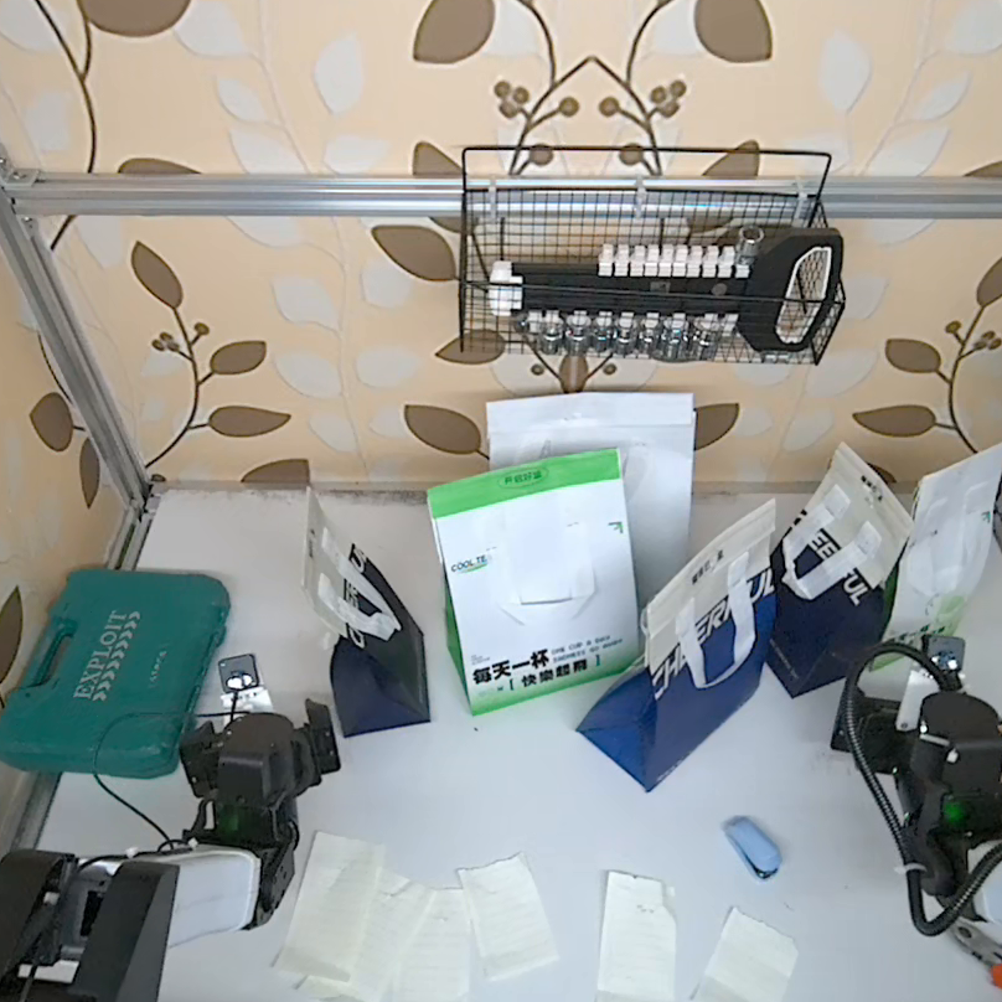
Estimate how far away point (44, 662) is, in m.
1.027
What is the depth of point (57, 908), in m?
0.509
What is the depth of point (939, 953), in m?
0.846
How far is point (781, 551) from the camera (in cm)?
97.8
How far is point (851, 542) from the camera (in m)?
0.908
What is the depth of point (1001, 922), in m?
0.636
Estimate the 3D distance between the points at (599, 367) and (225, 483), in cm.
53.4
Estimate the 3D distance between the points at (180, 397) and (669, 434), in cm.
62.2
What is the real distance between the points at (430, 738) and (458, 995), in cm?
27.6
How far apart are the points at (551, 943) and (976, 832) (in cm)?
38.4
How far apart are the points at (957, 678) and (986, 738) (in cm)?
9.7
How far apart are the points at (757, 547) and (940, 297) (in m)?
0.418
